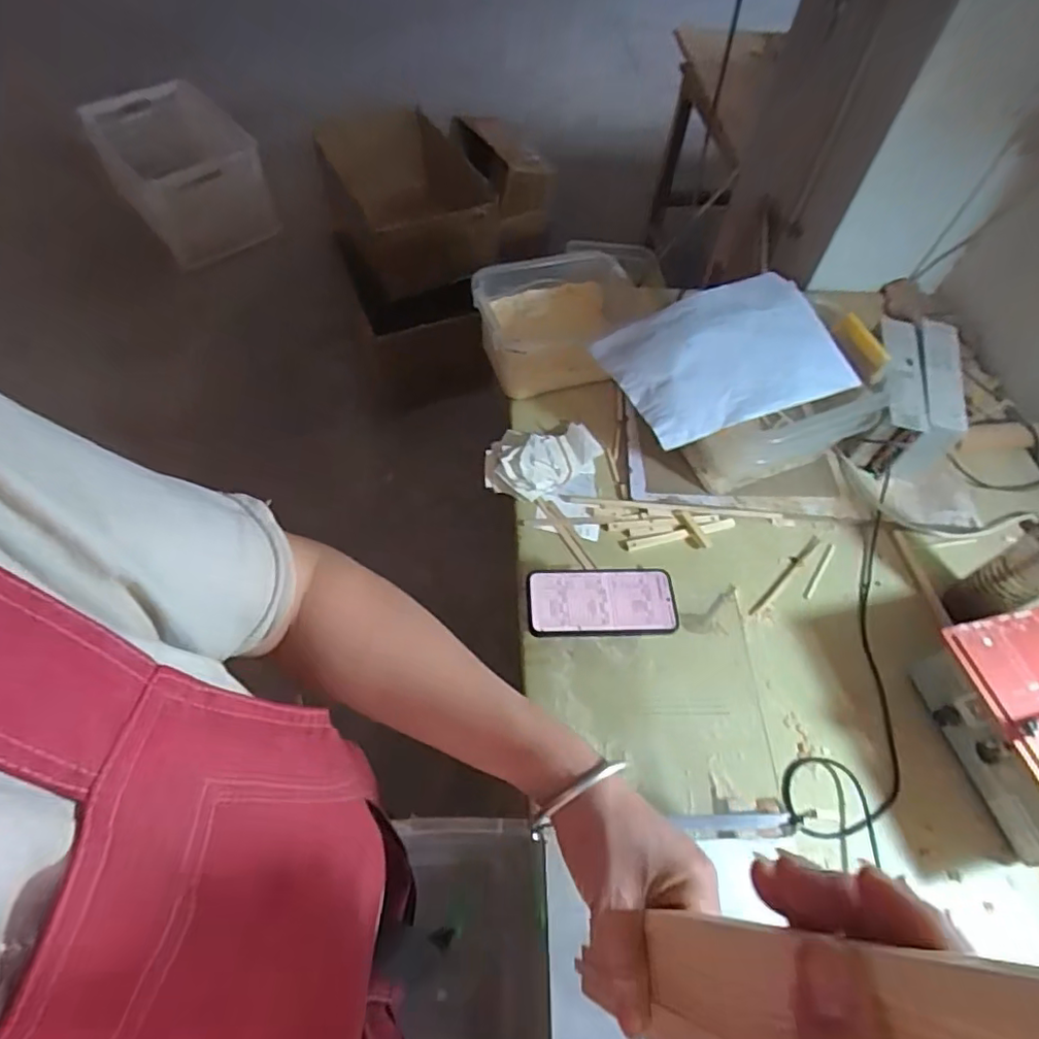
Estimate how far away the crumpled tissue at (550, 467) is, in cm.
87.6
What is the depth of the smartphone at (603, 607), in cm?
68.6
